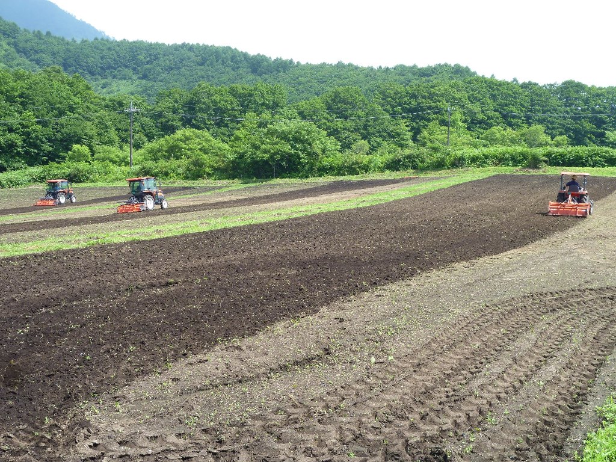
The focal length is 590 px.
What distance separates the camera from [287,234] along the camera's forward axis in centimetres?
2205

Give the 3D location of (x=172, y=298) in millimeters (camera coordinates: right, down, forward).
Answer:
(-3027, 1503, 13234)

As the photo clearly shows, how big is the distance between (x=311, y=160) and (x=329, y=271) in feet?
159

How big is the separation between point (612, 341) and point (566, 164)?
169 feet

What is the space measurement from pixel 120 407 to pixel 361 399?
3.23 meters

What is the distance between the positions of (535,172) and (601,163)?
853 centimetres

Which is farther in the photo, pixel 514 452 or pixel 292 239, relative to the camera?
pixel 292 239

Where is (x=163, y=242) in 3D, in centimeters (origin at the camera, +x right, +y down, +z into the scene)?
(-509, 39, 2078)

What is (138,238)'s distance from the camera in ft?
72.9

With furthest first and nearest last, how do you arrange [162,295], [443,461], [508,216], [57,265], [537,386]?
[508,216]
[57,265]
[162,295]
[537,386]
[443,461]

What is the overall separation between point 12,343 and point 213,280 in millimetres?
5380

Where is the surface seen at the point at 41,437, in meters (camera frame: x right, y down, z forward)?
(-3.23, 2.50, 7.17)

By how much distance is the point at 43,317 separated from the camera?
38.9ft

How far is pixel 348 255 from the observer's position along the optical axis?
706 inches

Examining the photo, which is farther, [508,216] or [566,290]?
[508,216]

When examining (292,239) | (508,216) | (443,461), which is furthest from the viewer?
(508,216)

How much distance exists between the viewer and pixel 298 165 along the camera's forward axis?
6347cm

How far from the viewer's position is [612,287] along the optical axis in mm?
13727

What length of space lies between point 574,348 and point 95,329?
8481 mm

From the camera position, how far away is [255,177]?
211 feet

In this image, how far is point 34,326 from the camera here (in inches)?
445

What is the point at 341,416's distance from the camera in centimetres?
755

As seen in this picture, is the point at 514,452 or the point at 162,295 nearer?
the point at 514,452
